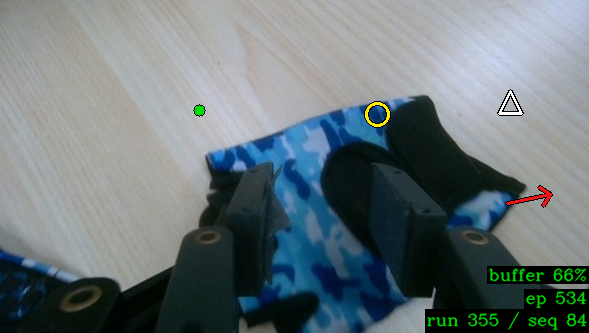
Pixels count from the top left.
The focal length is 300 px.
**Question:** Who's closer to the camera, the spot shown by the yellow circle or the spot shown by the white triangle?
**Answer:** The spot shown by the yellow circle

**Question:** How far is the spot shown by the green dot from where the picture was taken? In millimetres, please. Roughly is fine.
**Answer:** Around 147 mm

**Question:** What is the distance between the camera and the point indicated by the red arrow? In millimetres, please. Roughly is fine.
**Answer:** Around 145 mm

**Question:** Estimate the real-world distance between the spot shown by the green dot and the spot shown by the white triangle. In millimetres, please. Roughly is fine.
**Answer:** Around 167 mm

